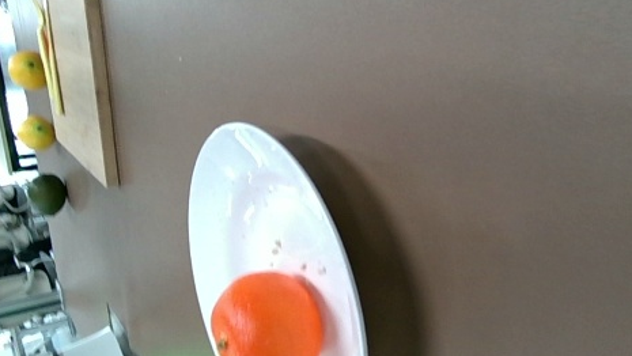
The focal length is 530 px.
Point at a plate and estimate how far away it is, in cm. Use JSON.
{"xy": [260, 216], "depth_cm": 37.1}
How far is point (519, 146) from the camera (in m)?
0.207
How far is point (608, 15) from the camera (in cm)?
17.2
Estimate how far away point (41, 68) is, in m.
0.892
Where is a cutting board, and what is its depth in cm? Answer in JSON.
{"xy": [84, 118], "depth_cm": 71.5}
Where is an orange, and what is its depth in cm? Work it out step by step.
Position in the image: (265, 322)
Endpoints: (217, 343), (318, 312)
Size in pixels = √((318 − 217)² + (343 − 312)²) = 106 px
Real size ≈ 6.3 cm
Distance = focal length × real size / size in pixels = 530 × 6.3 / 106 = 31.5 cm
